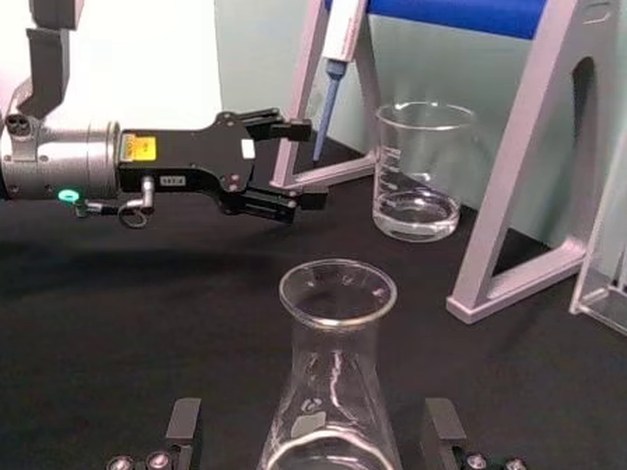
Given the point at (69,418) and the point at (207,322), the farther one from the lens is the point at (207,322).
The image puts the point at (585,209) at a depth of 0.474 m.
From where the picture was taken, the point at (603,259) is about 0.432 m away.
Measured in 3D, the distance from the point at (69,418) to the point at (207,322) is 0.124 m.
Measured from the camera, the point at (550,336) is 0.417 m away.
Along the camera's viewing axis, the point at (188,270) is 0.493 m out.
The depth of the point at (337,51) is 0.513 m.
